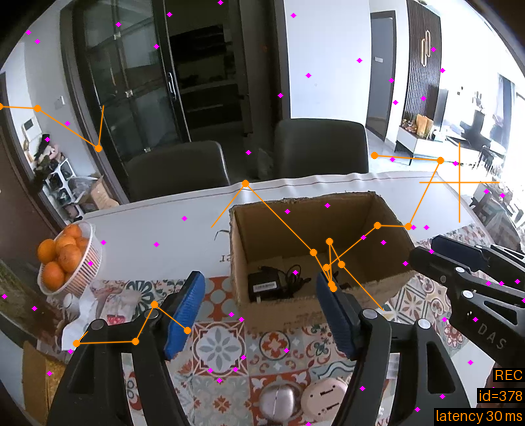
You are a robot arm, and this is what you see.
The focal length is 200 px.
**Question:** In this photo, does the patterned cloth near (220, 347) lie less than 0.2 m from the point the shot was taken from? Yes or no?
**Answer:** no

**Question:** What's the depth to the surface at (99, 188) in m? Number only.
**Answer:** 1.275

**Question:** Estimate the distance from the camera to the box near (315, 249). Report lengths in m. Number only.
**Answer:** 0.376

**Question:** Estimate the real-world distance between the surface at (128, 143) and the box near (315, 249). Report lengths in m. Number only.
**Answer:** 1.630

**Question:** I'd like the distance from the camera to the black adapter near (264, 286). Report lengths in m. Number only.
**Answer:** 0.313

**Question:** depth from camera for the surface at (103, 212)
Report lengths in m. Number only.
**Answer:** 0.568

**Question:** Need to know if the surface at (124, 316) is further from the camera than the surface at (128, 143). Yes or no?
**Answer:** no

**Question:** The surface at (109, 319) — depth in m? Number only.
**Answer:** 0.258

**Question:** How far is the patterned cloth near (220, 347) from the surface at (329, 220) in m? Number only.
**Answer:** 0.279

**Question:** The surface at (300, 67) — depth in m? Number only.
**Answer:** 0.950

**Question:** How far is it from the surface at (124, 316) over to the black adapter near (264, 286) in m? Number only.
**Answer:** 0.275

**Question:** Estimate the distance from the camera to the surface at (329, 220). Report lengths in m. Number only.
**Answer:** 0.319

